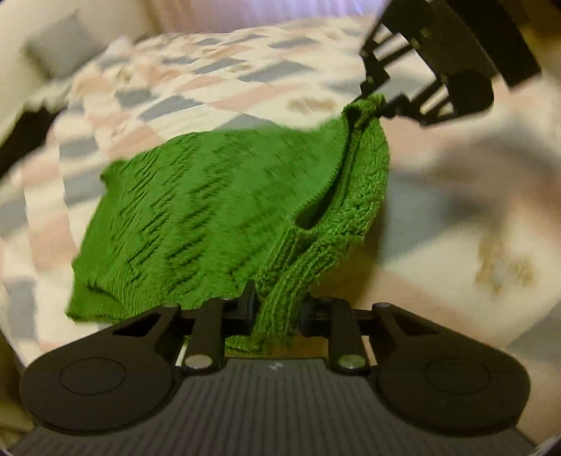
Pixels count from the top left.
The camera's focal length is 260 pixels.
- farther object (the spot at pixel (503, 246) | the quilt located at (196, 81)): the quilt located at (196, 81)
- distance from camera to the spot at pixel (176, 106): 21.6 inches
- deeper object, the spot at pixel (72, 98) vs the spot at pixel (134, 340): the spot at pixel (72, 98)
